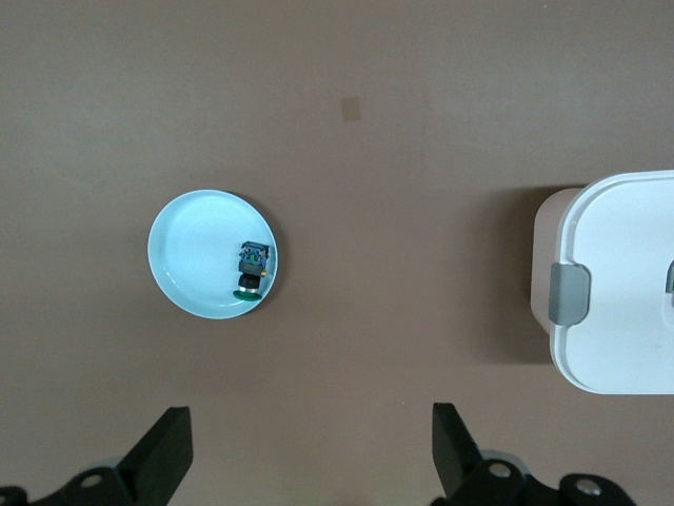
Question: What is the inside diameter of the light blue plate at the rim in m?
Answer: 0.172

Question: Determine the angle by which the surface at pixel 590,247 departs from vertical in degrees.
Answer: 89

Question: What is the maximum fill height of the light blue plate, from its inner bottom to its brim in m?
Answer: 0.015

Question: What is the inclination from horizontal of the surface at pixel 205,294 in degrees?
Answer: 3

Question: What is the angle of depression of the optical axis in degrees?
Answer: 78

